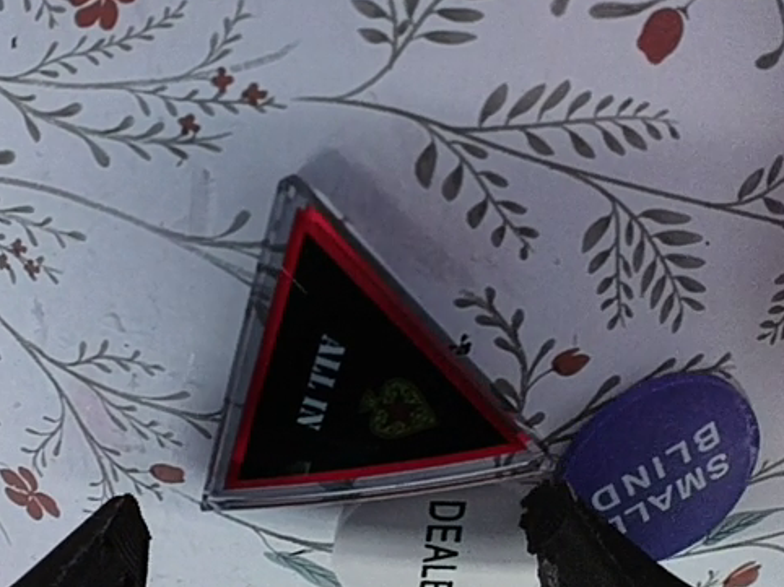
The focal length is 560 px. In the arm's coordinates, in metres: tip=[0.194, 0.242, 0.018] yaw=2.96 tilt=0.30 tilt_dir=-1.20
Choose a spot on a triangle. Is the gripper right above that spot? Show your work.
Triangle: pixel (358, 395)
Spot straight below the gripper: (345, 498)
Error right in the picture ≈ 0.003 m
Error up in the picture ≈ 0.025 m
Picture right, in the arm's axes = (cos(yaw), sin(yaw)) = (cos(2.96), sin(2.96)) = (-0.984, 0.181)
Picture up, in the arm's axes = (-sin(yaw), cos(yaw)) = (-0.181, -0.984)
Move = error right × picture right + error up × picture up = 0.003 × (-0.984, 0.181) + 0.025 × (-0.181, -0.984) = (-0.007, -0.024) m
New position = tip + move = (0.194, 0.242) + (-0.007, -0.024) = (0.187, 0.218) m
Length of the move = √((-0.007)² + (-0.024)²) = 0.025 m
Lined up (within 0.02 m)? 0.025 ≥ 0.02, so no
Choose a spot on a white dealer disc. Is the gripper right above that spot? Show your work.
White dealer disc: pixel (428, 561)
Spot straight below the gripper: (345, 498)
Error right in the picture ≈ 0.017 m
Error up in the picture ≈ -0.017 m
Picture right, in the arm's axes = (cos(yaw), sin(yaw)) = (cos(2.96), sin(2.96)) = (-0.984, 0.181)
Picture up, in the arm's axes = (-sin(yaw), cos(yaw)) = (-0.181, -0.984)
Move = error right × picture right + error up × picture up = 0.017 × (-0.984, 0.181) + (-0.017) × (-0.181, -0.984) = (-0.014, 0.020) m
New position = tip + move = (0.194, 0.242) + (-0.014, 0.020) = (0.180, 0.262) m
Length of the move = √((-0.014)² + 0.020²) = 0.024 m
Lined up (within 0.02 m)? 0.024 ≥ 0.02, so no
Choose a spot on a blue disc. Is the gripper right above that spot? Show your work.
Blue disc: pixel (662, 464)
Spot straight below the gripper: (345, 498)
Error right in the picture ≈ 0.063 m
Error up in the picture ≈ 0.008 m
Picture right, in the arm's axes = (cos(yaw), sin(yaw)) = (cos(2.96), sin(2.96)) = (-0.984, 0.181)
Picture up, in the arm's axes = (-sin(yaw), cos(yaw)) = (-0.181, -0.984)
Move = error right × picture right + error up × picture up = 0.063 × (-0.984, 0.181) + 0.008 × (-0.181, -0.984) = (-0.063, 0.004) m
New position = tip + move = (0.194, 0.242) + (-0.063, 0.004) = (0.131, 0.246) m
Length of the move = √((-0.063)² + 0.004²) = 0.063 m
Lined up (within 0.02 m)? 0.063 ≥ 0.02, so no
